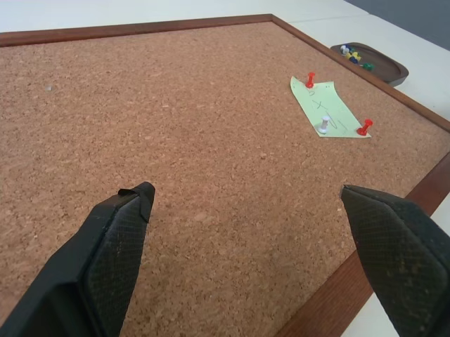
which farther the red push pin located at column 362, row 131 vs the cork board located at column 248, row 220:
The red push pin.
